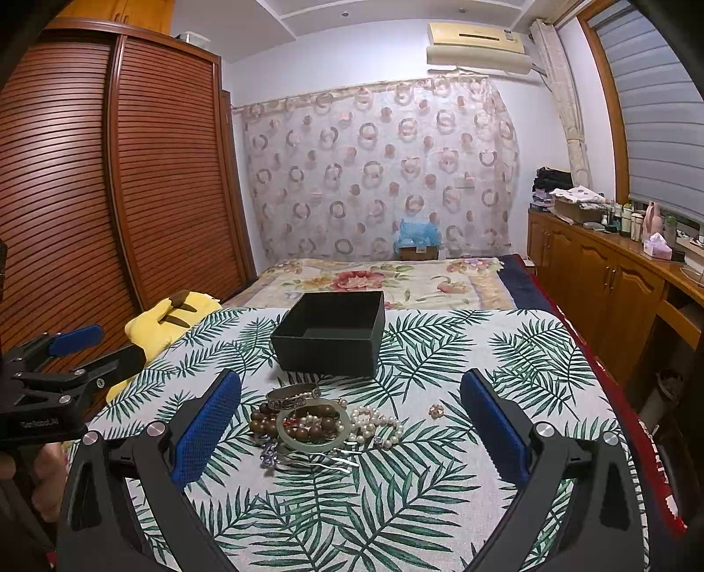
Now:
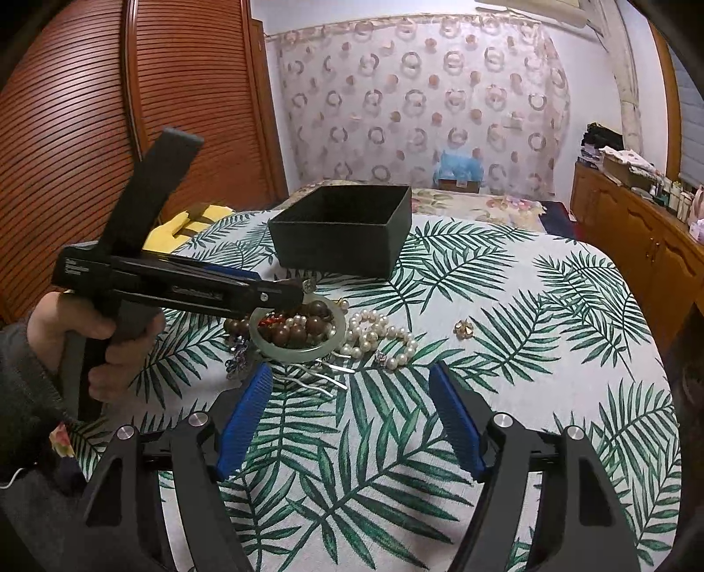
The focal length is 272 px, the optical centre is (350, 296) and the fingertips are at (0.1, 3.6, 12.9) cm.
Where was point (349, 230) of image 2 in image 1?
[339, 344]
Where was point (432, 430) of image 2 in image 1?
[423, 483]
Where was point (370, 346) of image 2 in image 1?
[370, 433]
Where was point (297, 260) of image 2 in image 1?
[296, 366]
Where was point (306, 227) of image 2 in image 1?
[303, 341]
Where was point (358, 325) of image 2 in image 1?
[358, 418]
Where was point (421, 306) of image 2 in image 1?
[402, 397]
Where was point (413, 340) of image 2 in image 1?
[400, 425]
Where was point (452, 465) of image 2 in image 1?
[440, 503]
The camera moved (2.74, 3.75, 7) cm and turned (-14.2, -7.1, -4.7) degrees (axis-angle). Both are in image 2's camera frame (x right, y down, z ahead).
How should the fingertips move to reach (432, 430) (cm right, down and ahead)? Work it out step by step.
In image 1: (423, 483)
Lens distortion: too large to triangulate
Estimated depth ≈ 14.0 cm
Right of the camera ≈ 4.8 cm
Down from the camera ≈ 7.8 cm
From the fingertips = (right, down, depth) - fingertips = (4.8, 7.8, 14.0) - (0.1, 3.6, 12.9) = (4.7, 4.2, 1.1) cm
If I closed now, would that point be between the fingertips? no
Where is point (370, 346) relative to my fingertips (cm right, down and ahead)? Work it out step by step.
In image 1: (370, 433)
Lens distortion: small
With the camera's turn undone = (370, 433) rotated by (14.2, 7.1, 4.7) degrees = (393, 360)
Shift in x = 393 - 370 = 23 px
Pixels from centre = 393 - 350 = 43 px
Depth = (focal length · move right - pixels from centre · move ahead) / shift = (272 · 2.74 - 43 · 7) / 23 = (745.28 - 301) / 23 = 444.28 / 23 = 19.3 cm
Right of the camera = (x - centre x) · depth / focal length = (370 - 350) · 19.3 / 272 = 1.4 cm
Down from the camera = (y - centre y) · depth / focal length = (346 - 296) · 19.3 / 272 = 3.5 cm
From the fingertips = (right, down, depth) - fingertips = (1.4, 3.5, 19.3) - (0.1, 3.6, 12.9) = (1.3, -0.1, 6.4) cm
If I closed now, would that point be between the fingertips? no
